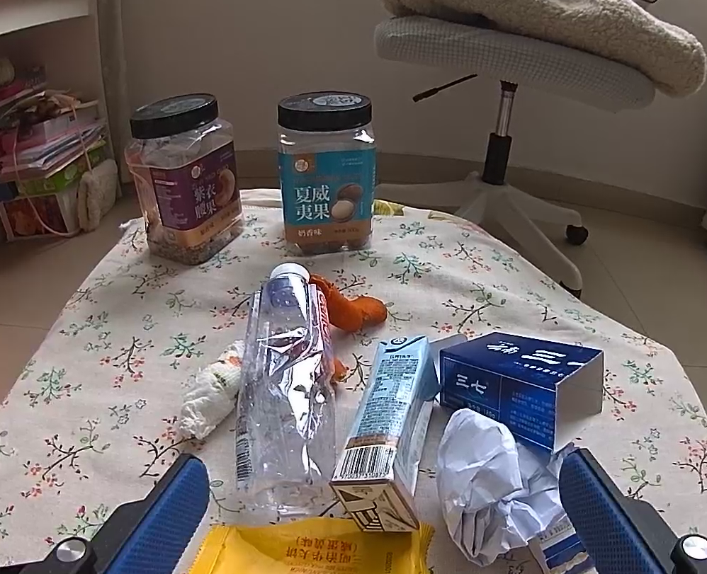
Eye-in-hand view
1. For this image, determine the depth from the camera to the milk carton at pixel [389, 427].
approximately 21.3 cm
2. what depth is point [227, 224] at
approximately 47.3 cm
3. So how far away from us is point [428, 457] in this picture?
approximately 26.7 cm
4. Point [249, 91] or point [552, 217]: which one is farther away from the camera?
point [249, 91]
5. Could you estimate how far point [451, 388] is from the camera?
approximately 28.9 cm
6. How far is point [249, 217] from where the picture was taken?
approximately 52.6 cm
